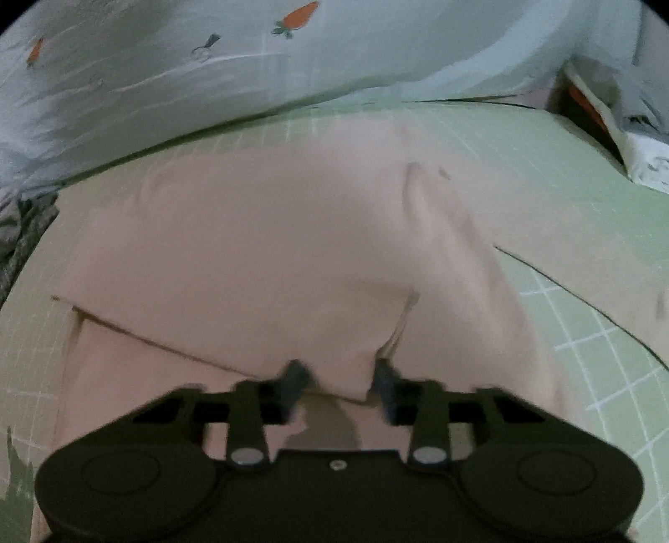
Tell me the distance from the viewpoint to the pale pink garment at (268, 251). 23.0 centimetres or so.
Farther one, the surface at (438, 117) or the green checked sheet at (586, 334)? The surface at (438, 117) lies farther out.
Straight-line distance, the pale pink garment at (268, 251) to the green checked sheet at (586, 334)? Close to 23.9 centimetres.
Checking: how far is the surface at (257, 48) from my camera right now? 31.2 centimetres.
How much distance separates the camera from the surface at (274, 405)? Maybe 8.7 centimetres.
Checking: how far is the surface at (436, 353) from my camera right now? 17.0 centimetres or so.
